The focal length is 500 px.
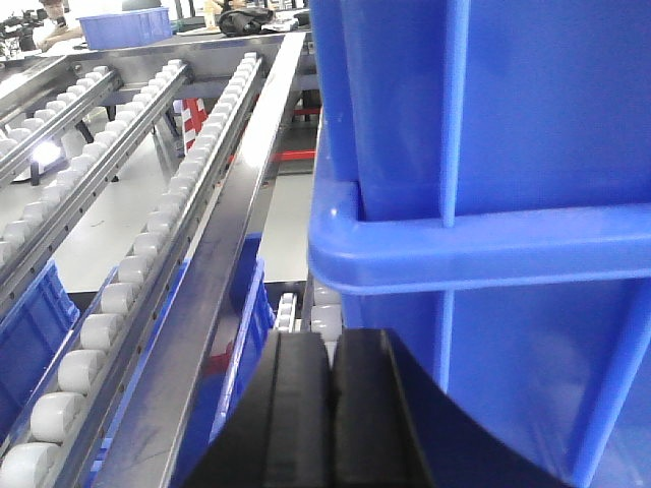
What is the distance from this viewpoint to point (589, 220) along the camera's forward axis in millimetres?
169

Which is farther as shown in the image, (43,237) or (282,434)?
(43,237)

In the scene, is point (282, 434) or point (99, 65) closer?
point (282, 434)

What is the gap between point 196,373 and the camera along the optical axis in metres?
0.302

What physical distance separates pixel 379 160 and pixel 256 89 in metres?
0.777

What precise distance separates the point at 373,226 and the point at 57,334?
35.73 inches

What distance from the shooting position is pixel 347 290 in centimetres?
16.9

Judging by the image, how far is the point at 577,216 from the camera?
0.562 feet

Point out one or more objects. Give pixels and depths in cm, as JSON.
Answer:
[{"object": "blue crate", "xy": [489, 153], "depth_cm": 17.2}]

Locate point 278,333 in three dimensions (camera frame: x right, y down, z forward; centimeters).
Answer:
(-1.0, 2.3, 11.0)

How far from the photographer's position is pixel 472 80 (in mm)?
158

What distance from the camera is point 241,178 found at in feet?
1.646

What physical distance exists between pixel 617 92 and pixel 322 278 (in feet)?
0.366

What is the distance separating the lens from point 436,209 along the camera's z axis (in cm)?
18.3

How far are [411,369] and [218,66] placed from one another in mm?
1046

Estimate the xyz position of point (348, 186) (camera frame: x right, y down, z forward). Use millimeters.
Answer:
(9, -16, 197)

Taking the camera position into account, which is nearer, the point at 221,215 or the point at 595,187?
the point at 595,187

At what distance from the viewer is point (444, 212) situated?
0.571 feet
